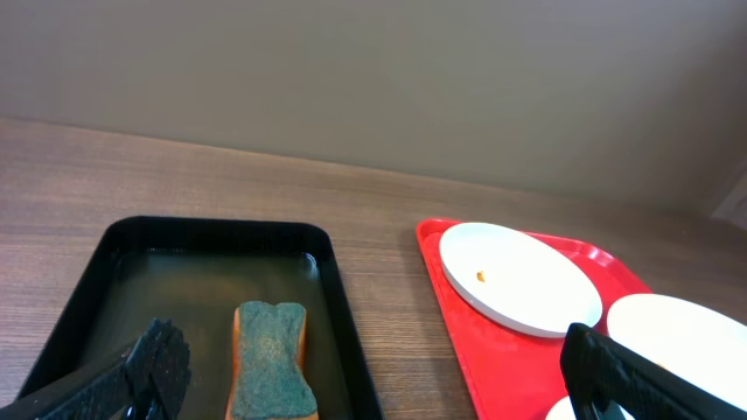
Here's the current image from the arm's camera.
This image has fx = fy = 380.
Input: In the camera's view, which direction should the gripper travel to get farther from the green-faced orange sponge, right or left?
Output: Right
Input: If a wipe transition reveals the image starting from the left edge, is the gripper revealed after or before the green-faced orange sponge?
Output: After
